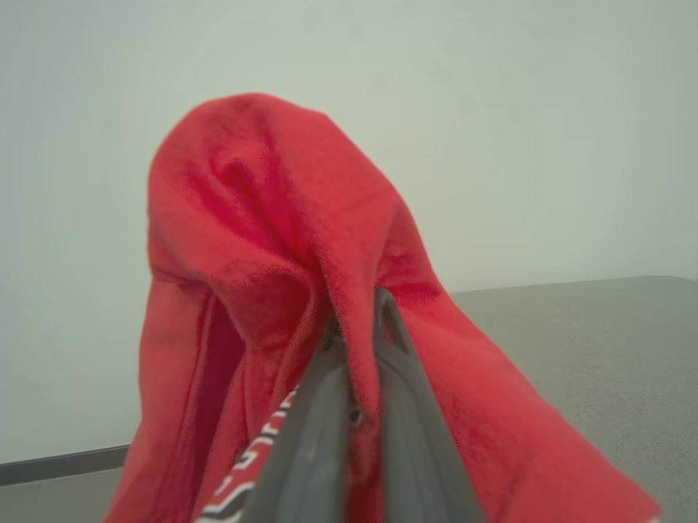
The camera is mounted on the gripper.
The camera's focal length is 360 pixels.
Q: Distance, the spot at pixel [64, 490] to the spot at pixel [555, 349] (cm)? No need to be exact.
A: around 87 centimetres
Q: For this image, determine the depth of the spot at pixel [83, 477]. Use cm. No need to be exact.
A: around 66 centimetres
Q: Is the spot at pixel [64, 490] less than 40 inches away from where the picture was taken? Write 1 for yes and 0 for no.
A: 1
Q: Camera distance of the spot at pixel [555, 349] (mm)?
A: around 449 millimetres
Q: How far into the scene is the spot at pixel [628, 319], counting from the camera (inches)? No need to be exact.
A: around 21 inches
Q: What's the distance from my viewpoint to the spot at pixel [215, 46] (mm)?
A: around 528 millimetres
